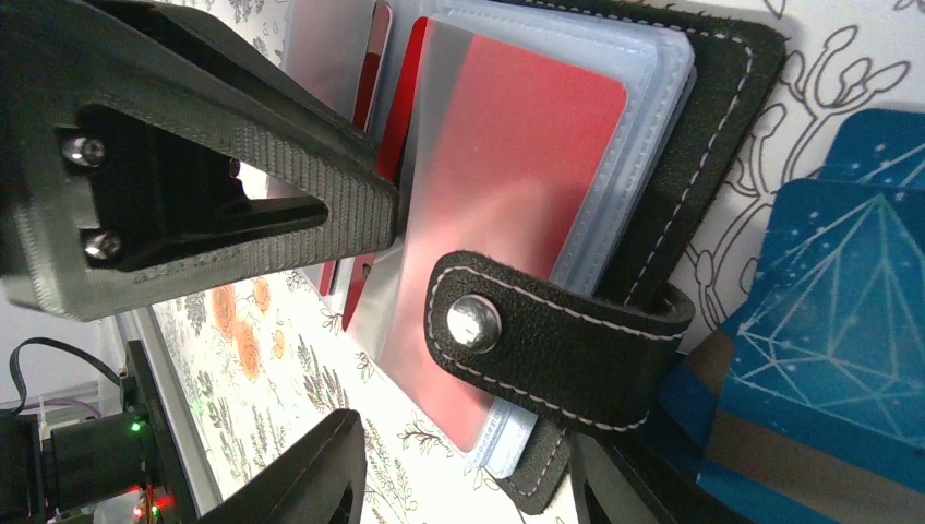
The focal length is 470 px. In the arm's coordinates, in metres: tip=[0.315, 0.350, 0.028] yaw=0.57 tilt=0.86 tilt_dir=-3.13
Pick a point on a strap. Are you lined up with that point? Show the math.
Strap: at (576, 360)
Going straight down, the gripper lands at: (500, 422)
Error right in the image ~ 0.027 m
Error up in the image ~ 0.020 m
Image right, in the arm's axes = (cos(yaw), sin(yaw)) = (cos(0.57), sin(0.57)) = (0.842, 0.540)
Image up, in the arm's axes = (-sin(yaw), cos(yaw)) = (-0.540, 0.842)
Move = error right * image right + error up * image up = 0.027 * (0.842, 0.540) + 0.020 * (-0.540, 0.842) = (0.012, 0.031) m
New position = tip + move = (0.315, 0.350) + (0.012, 0.031) = (0.327, 0.381) m
Distance to move = sqrt(0.012**2 + 0.031**2) = 0.033 m
Lined up (within 0.02 m)? 0.033 >= 0.02, so no
